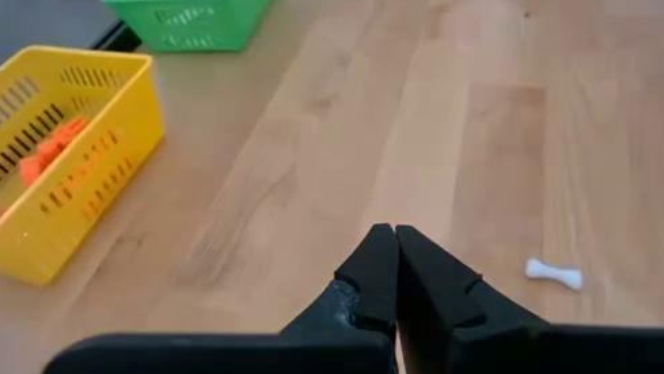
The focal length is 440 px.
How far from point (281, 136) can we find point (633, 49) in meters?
0.253

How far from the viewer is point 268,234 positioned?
0.812ft

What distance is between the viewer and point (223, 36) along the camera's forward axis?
1.158ft

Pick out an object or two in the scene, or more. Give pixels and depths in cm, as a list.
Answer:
- small white bone (554, 275): 20.5 cm

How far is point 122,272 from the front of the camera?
24.7 cm

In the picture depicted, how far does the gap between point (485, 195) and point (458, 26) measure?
169 millimetres

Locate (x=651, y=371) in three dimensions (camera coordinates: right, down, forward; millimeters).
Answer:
(25, 15, 34)

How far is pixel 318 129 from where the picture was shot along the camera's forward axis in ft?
0.966

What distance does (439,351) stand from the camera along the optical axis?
66mm

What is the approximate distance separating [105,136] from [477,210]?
21.4 centimetres

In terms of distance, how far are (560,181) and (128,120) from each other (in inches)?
10.04

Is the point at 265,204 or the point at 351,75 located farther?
the point at 351,75

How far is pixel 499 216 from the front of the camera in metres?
0.231

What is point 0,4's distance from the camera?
8.185ft

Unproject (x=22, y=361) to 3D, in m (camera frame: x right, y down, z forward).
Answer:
(-0.152, 0.086, 0.222)

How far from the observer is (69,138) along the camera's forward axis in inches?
11.71

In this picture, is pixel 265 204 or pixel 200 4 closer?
pixel 265 204

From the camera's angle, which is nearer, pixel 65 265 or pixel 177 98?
pixel 65 265
